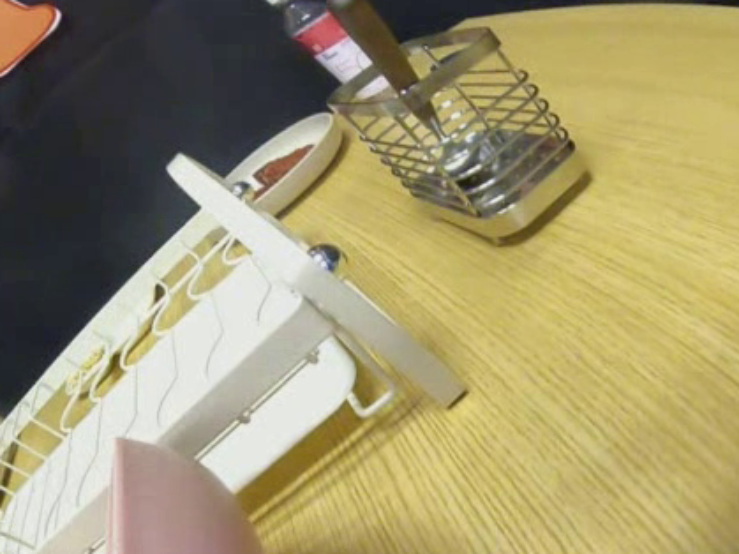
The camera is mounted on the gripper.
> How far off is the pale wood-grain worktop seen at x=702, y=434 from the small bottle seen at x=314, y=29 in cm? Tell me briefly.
Around 53.2 cm, point to point.
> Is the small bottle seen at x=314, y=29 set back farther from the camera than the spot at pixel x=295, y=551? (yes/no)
Yes.
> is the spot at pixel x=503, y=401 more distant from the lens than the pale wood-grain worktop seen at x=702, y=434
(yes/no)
Yes.
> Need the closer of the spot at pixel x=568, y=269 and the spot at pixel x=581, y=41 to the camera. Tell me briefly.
The spot at pixel x=568, y=269 is nearer.
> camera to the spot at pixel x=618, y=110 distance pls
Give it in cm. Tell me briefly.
It's about 34.6 cm away.
